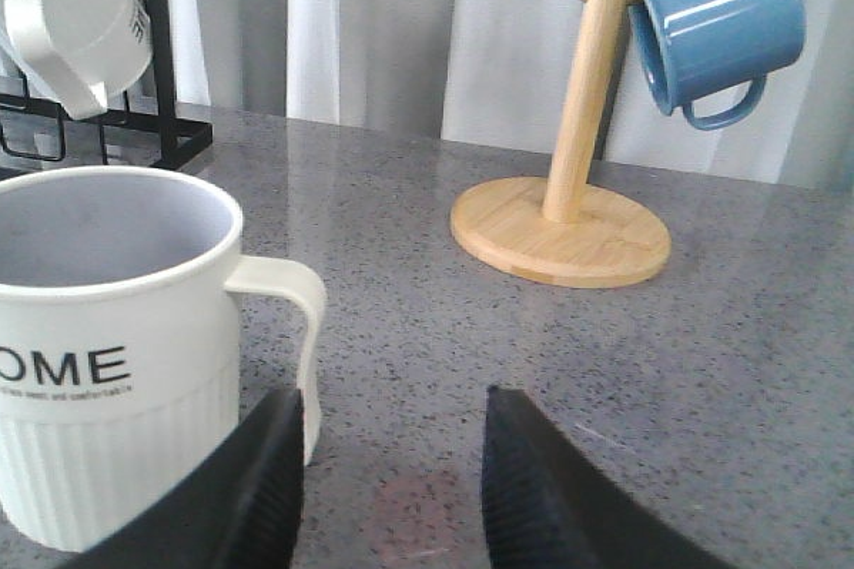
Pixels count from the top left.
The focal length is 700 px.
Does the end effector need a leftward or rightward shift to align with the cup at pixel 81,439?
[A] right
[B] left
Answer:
B
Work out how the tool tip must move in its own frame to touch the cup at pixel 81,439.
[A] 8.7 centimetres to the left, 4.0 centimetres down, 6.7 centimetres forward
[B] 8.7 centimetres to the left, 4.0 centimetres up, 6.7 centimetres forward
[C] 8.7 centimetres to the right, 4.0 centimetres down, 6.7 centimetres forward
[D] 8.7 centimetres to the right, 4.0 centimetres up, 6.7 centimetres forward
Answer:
A
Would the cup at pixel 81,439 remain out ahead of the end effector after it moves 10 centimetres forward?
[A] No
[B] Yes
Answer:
A
